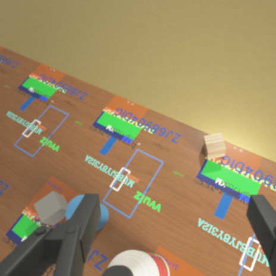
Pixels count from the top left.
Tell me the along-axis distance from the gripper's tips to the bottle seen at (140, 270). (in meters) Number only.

0.043

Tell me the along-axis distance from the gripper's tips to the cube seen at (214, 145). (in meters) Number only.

0.249

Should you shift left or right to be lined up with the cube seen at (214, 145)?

right

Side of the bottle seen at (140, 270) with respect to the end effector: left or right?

left

